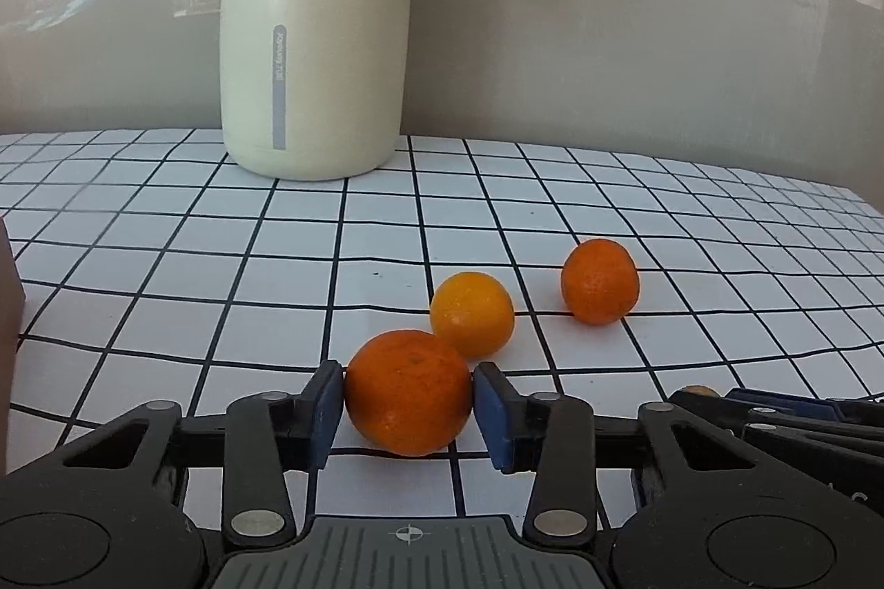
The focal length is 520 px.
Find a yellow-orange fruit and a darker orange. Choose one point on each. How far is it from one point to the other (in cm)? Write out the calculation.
Yellow-orange fruit: pixel (470, 314), depth ≈ 19.2 cm
Darker orange: pixel (600, 281), depth ≈ 21.3 cm
Difference in the image plane ≈ 6.1 cm
Depth difference = 21.3 - 19.2 = 2.1 cm
Distance = √(difference in the image plane² + depth difference²) = √(6.1² + 2.1²) = 6.5 cm
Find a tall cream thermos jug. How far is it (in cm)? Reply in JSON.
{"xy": [317, 2], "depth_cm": 27.5}
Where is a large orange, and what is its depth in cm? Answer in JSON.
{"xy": [408, 393], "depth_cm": 13.2}
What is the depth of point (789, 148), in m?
0.471
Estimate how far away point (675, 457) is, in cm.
7.2
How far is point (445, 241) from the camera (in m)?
0.283
